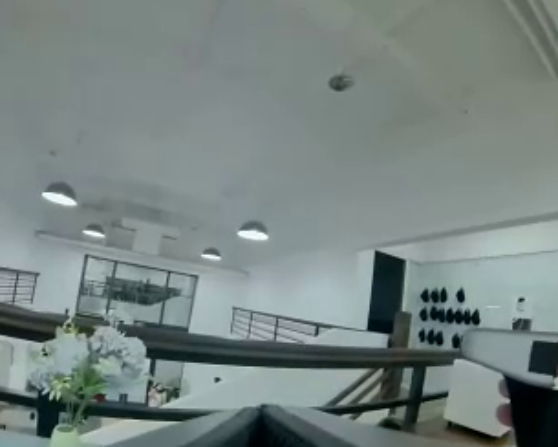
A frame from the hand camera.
Of the pair the vase at [66, 442] and pixel [227, 325], the one farther out is pixel [227, 325].
Of the two, pixel [46, 290] and pixel [149, 119], the one nearest the camera is pixel [149, 119].
Comparing how far pixel [156, 88] and pixel [19, 383] are from the camera, the nearer is pixel [156, 88].
The range from the camera to pixel [449, 145] is 3.01 m.
The depth of pixel [211, 182] is 4.55 m.
The actual distance between pixel [46, 290] and the vase at [66, 442] is close to 7.03 m.
